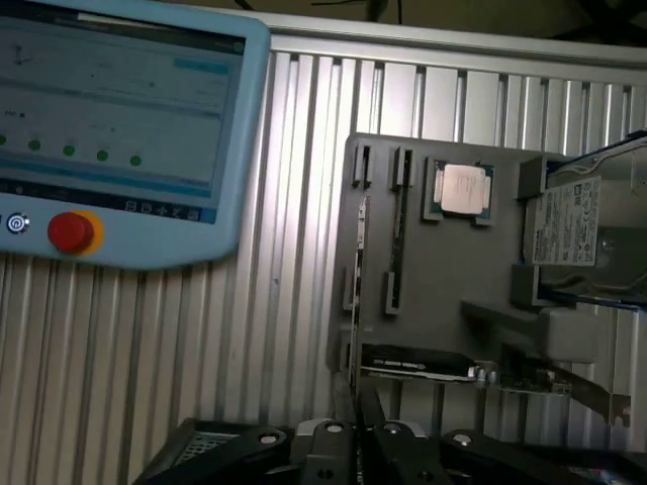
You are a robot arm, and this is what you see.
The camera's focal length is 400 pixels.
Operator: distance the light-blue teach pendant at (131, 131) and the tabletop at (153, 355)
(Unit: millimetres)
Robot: About 196 millimetres.
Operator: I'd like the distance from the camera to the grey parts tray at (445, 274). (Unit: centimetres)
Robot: About 35.9 centimetres.
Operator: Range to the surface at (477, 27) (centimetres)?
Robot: About 126.9 centimetres.
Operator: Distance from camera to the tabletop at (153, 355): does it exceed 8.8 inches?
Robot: Yes.
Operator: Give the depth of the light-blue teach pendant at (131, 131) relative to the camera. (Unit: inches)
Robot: About 13.2 inches.
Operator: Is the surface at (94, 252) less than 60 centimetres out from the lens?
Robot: Yes.
